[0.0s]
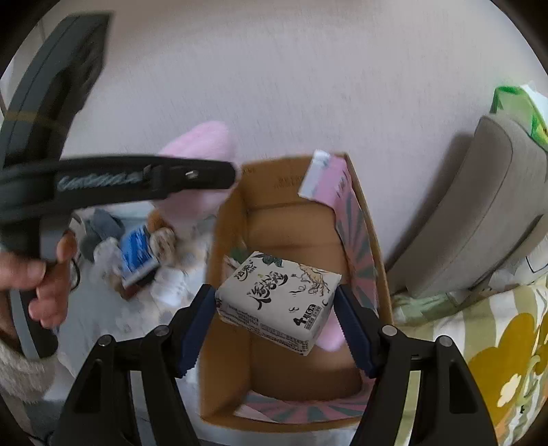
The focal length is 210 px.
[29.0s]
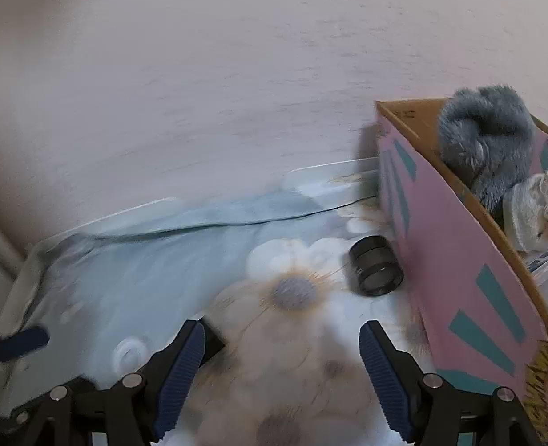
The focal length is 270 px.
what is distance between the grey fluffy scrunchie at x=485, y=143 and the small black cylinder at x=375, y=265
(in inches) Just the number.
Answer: 4.3
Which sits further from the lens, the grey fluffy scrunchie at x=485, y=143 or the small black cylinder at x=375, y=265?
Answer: small black cylinder
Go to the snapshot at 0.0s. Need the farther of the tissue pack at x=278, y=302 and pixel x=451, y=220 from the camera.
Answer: pixel x=451, y=220
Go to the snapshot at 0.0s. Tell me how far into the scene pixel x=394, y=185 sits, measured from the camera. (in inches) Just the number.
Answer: 12.4
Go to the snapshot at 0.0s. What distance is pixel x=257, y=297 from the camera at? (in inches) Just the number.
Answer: 4.5
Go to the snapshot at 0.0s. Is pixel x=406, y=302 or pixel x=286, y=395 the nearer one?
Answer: pixel x=286, y=395
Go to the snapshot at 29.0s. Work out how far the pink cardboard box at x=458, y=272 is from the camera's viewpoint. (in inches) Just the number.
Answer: 4.7
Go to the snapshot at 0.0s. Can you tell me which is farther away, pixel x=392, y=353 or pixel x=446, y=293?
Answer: pixel x=446, y=293
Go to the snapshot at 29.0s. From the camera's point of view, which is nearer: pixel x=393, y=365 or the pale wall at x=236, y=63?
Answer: pixel x=393, y=365
